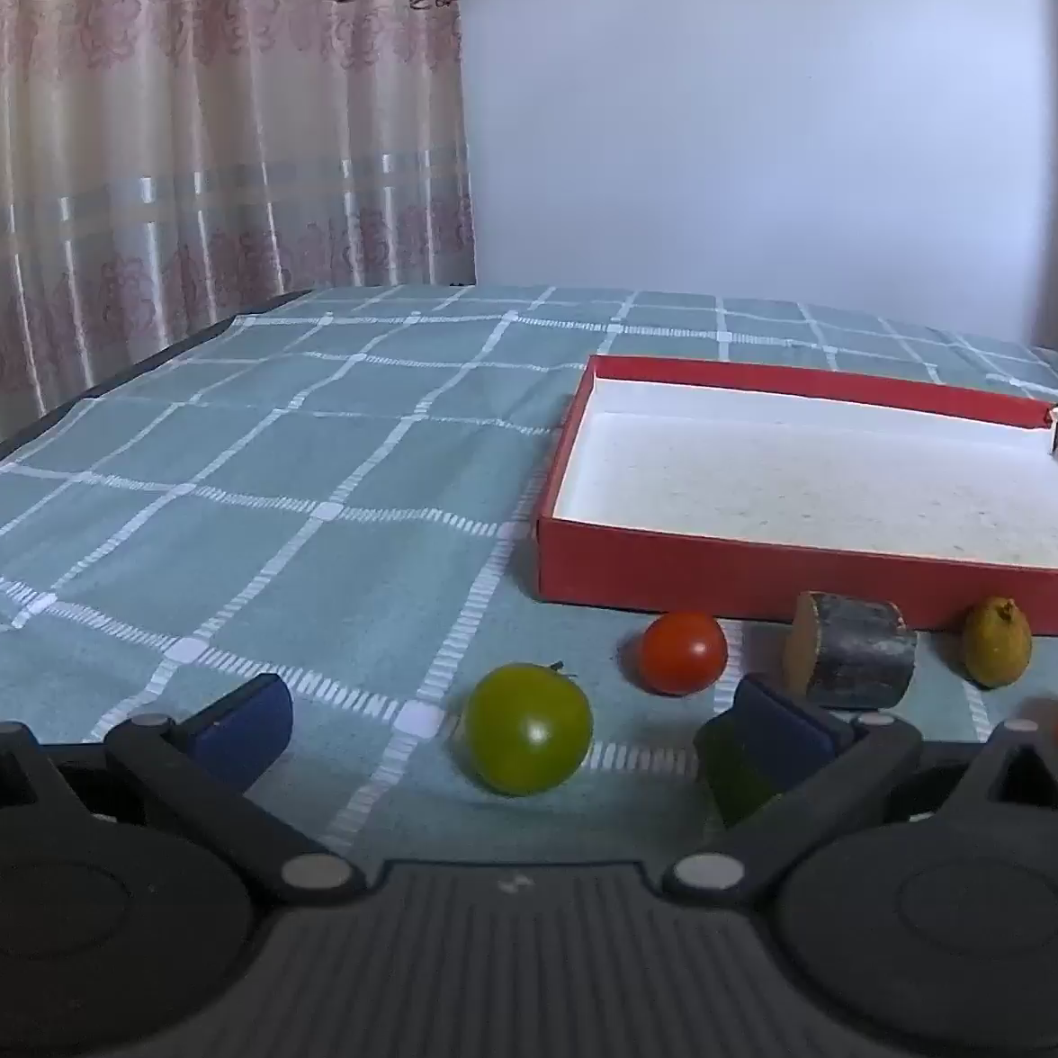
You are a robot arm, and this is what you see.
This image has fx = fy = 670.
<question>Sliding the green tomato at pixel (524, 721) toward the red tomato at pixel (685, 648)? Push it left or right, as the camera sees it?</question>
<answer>right</answer>
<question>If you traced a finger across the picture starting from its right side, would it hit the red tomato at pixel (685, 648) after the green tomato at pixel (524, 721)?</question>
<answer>no</answer>
